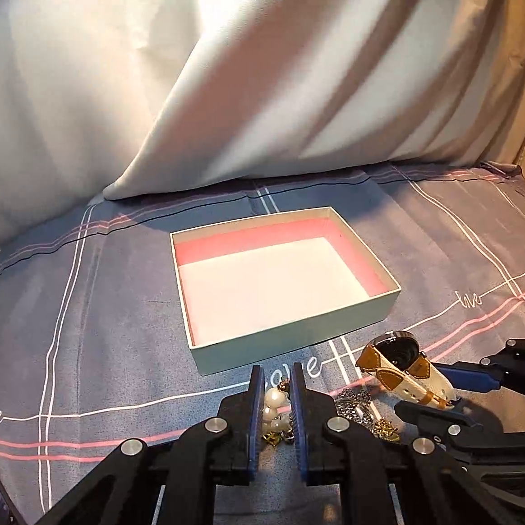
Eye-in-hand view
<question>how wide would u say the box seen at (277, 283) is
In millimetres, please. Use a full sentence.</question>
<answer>In reality, the box seen at (277, 283) is 215 mm wide.</answer>
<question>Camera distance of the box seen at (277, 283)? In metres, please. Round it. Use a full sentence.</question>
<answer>The range from the camera to the box seen at (277, 283) is 0.31 m.</answer>
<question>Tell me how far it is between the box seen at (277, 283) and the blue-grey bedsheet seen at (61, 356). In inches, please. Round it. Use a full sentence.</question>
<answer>The Euclidean distance from the box seen at (277, 283) to the blue-grey bedsheet seen at (61, 356) measures 10 in.</answer>
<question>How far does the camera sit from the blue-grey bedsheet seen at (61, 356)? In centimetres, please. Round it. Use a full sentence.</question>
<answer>The distance from the camera to the blue-grey bedsheet seen at (61, 356) is 23 cm.</answer>
